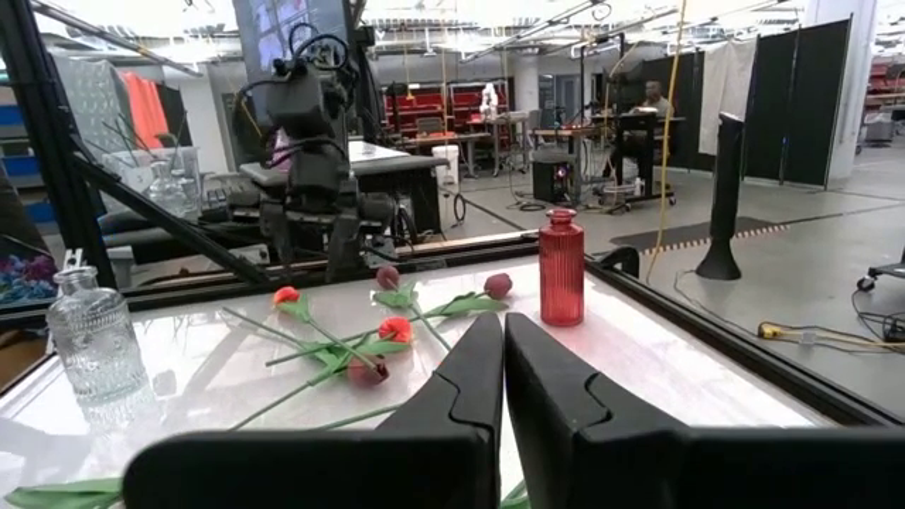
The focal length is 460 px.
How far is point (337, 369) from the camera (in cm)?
45.5
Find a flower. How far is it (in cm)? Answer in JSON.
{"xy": [498, 284], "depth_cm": 62.6}
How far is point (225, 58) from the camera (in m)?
4.643
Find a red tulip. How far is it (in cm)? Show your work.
Pixel: (365, 376)
Edge pixels: (347, 371), (388, 371)
Size in the image = 388 - 347 = 41 px
Real size ≈ 4.1 cm
Distance from the camera = focal length * real size / size in the image = 460 * 4.1 / 41 = 46.0 cm
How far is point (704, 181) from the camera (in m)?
5.495
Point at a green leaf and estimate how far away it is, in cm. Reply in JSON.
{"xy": [297, 308], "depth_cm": 62.7}
